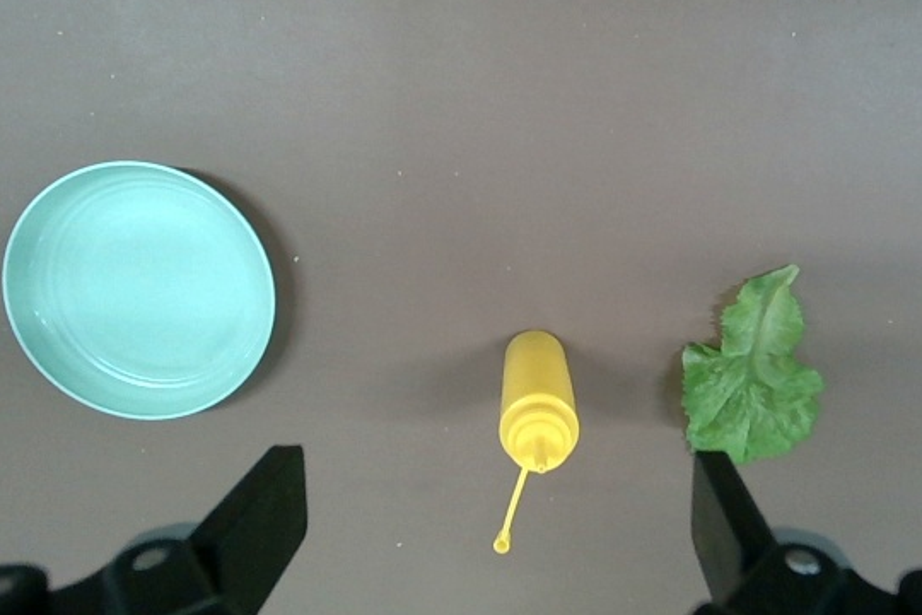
Input: Suppose a tracker confused the two and placed the yellow squeeze bottle at (538, 422) at the leaf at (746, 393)'s location. In the image, is its error toward the left or right?
Output: right
Input: Panning which way, right or left, would bring the leaf through the centre of the view before it exits?
Output: right
